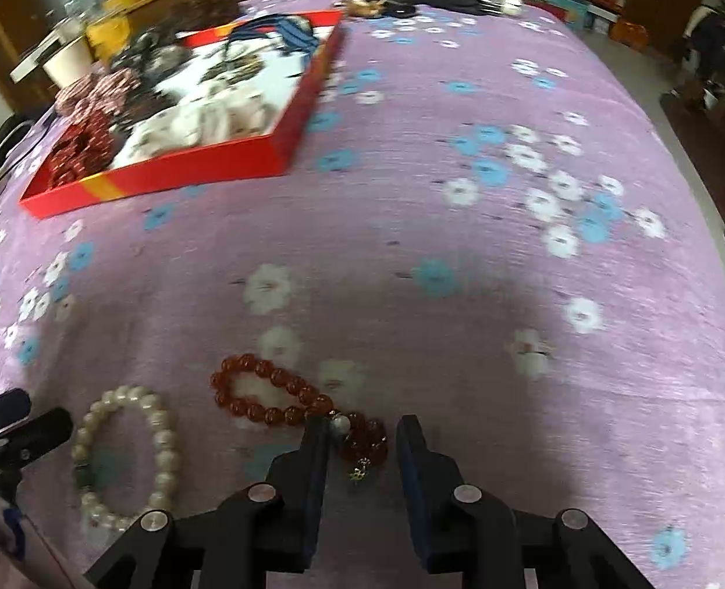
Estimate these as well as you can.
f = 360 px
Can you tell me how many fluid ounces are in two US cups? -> Two US cups hold 16 US fluid ounces.
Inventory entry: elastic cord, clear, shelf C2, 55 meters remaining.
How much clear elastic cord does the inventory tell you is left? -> There are 55 meters of clear elastic cord left.
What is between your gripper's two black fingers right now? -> One end of a reddish-brown beaded bracelet is between the fingers.
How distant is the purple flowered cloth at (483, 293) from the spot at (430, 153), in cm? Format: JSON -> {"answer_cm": 9.6}
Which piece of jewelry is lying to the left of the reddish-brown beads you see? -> A bracelet of pale, cream-colored beads is lying to the left of them.
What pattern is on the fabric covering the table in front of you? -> White and blue flowers
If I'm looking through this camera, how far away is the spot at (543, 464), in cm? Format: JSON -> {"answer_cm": 11.0}
